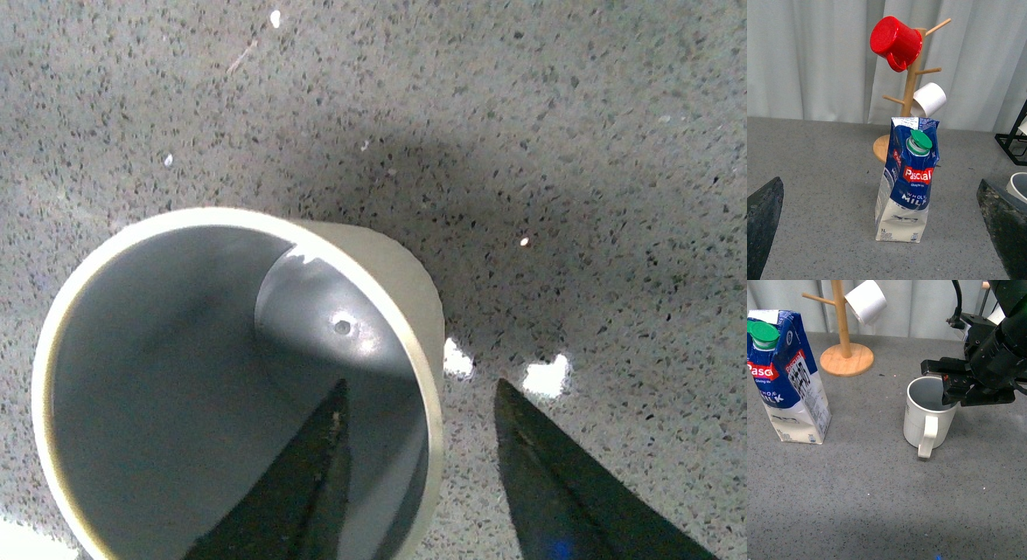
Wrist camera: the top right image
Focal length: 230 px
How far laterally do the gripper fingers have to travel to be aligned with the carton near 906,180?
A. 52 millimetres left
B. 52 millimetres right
B
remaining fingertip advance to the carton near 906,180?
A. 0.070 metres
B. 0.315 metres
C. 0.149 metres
C
